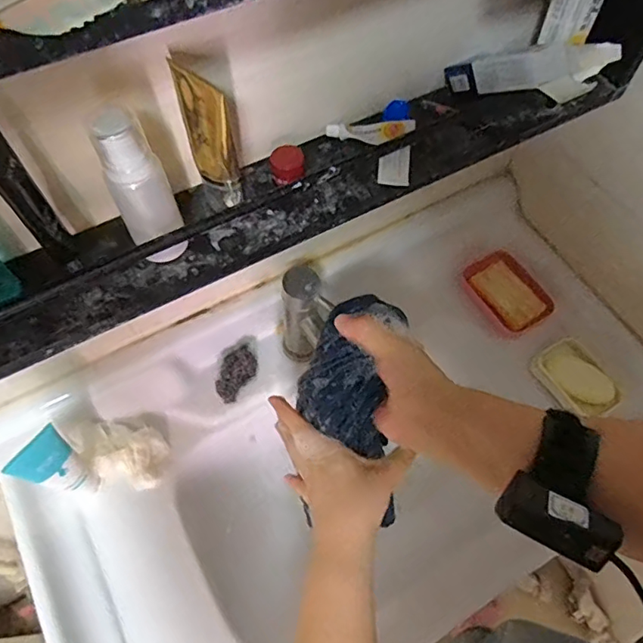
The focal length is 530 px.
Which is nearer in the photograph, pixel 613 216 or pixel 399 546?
pixel 613 216

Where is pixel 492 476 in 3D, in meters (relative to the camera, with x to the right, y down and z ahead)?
(0.122, 0.111, 0.374)

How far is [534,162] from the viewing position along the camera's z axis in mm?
757

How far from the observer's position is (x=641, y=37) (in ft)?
1.743

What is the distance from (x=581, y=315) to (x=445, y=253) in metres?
0.219

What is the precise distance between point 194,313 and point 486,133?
417 millimetres

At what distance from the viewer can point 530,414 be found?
0.381 metres

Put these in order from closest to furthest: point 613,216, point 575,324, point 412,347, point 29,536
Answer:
point 412,347, point 29,536, point 613,216, point 575,324

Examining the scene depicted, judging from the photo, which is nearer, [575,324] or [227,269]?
[227,269]

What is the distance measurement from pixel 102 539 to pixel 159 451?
0.118m

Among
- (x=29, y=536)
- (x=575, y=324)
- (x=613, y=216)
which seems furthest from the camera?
(x=575, y=324)

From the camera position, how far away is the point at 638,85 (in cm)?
56.4

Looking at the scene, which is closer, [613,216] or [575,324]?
[613,216]

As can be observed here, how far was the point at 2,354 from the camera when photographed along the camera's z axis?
430 mm

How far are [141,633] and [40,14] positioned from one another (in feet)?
2.004

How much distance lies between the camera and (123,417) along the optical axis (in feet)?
2.301

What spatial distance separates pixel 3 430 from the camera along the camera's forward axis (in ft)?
2.116

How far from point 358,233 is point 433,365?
40.3cm

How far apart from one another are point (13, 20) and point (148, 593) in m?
0.593

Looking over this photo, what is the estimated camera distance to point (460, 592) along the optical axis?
79.1cm

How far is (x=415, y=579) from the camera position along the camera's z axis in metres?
0.800

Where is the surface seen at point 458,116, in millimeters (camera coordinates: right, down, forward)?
(144, -217, 555)

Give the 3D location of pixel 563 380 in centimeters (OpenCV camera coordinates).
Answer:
(33.7, 8.2, 72.6)
